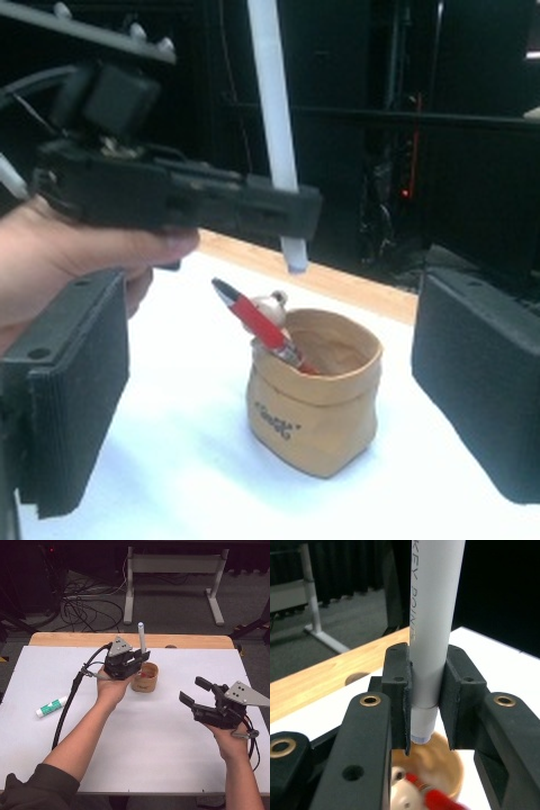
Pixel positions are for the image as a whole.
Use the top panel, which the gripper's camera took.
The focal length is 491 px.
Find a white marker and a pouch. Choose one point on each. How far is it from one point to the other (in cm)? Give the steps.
White marker: at (275, 111), depth: about 23.3 cm
Pouch: at (311, 410), depth: about 27.5 cm
Gap in the image plane: about 15.7 cm
Depth gap = 27.5 - 23.3 = 4.2 cm
Total distance = sqrt(gap in the image plane^2 + depth gap^2) = sqrt(15.7^2 + 4.2^2) = 16.3 cm
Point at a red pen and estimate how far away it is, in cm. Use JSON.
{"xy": [248, 314], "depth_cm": 26.5}
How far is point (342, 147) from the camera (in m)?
1.568
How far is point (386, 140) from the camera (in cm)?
204.3
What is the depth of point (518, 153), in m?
1.576
